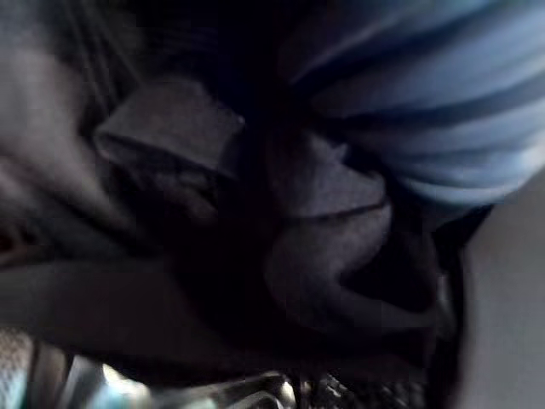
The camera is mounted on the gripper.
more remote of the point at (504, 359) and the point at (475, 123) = The point at (504, 359).
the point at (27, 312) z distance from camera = 0.057 m.
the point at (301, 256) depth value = 0.061 m.
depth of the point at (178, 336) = 0.060 m.
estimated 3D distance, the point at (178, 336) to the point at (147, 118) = 0.052 m.
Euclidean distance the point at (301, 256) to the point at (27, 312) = 0.061 m.
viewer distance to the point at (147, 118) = 0.065 m.
